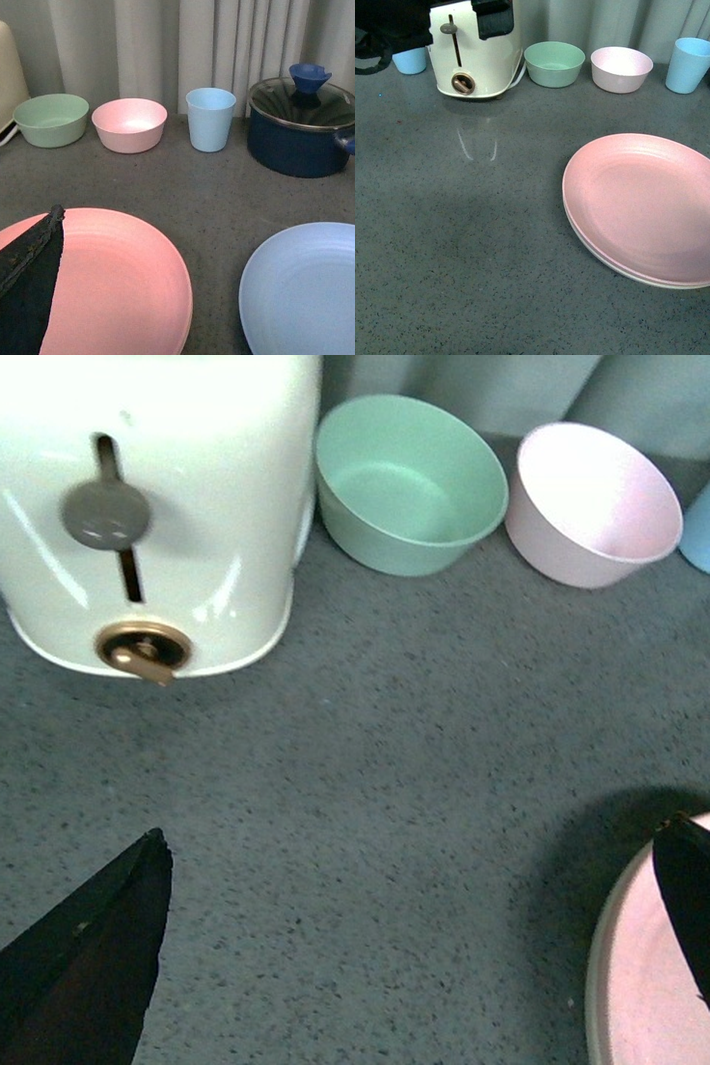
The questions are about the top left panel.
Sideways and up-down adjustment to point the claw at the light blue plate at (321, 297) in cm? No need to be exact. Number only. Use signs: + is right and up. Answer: (+12, -25)
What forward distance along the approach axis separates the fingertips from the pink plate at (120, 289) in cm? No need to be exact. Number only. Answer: 17
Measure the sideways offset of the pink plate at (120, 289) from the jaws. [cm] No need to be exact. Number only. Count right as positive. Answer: -7
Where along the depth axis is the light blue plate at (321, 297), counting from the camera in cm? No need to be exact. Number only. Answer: 37
